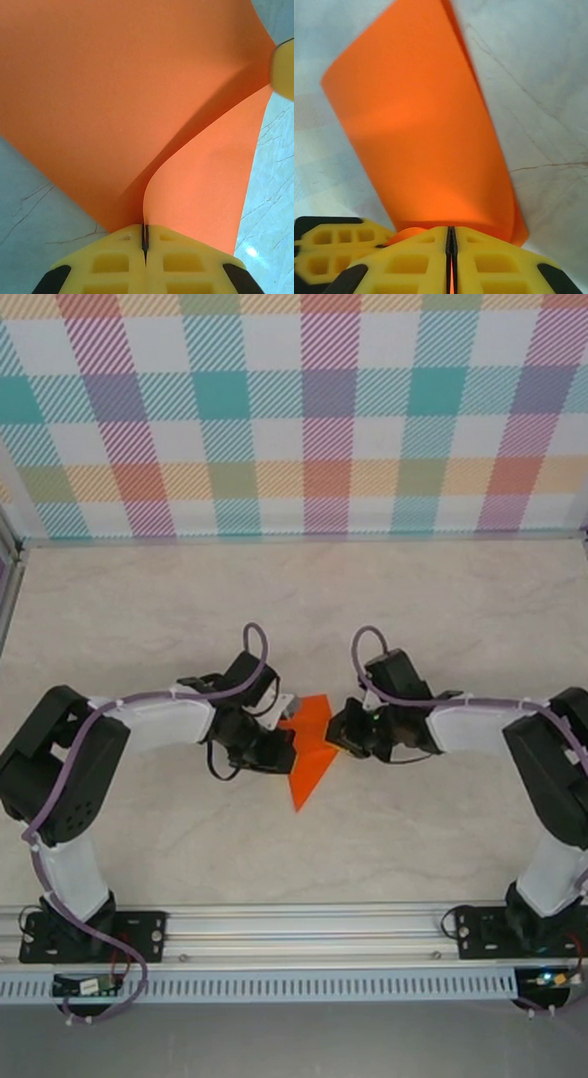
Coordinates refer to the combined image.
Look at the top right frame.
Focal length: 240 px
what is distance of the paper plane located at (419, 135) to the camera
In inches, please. approximately 4.5 in
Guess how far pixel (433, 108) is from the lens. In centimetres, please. approximately 10.4 cm
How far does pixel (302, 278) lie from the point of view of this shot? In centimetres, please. approximately 11.6 cm
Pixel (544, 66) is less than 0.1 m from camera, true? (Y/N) Y
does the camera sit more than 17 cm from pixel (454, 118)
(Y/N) N
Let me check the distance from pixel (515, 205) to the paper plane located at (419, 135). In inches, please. approximately 2.1 in
